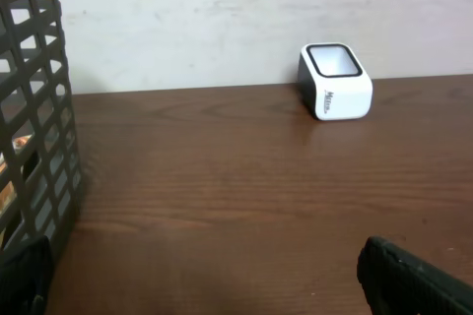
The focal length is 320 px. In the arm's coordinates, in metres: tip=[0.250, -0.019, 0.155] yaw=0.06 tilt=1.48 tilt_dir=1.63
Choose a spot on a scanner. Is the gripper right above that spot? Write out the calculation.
Scanner: pixel (336, 81)
Spot straight below the gripper: below the image
Gap right in the image ~ 0.192 m
Gap up in the image ~ 0.378 m
Image right, in the arm's axes = (cos(yaw), sin(yaw)) = (cos(0.06), sin(0.06)) = (0.998, 0.060)
Image up, in the arm's axes = (-sin(yaw), cos(yaw)) = (-0.060, 0.998)
Move = gap right * image right + gap up * image up = 0.192 * (0.998, 0.060) + 0.378 * (-0.060, 0.998) = (0.169, 0.389) m
New position = tip + move = (0.250, -0.019) + (0.169, 0.389) = (0.419, 0.370) m
Length of the move = sqrt(0.169**2 + 0.389**2) = 0.424 m
Lined up (within 0.02 m)? 0.424 >= 0.02, so no
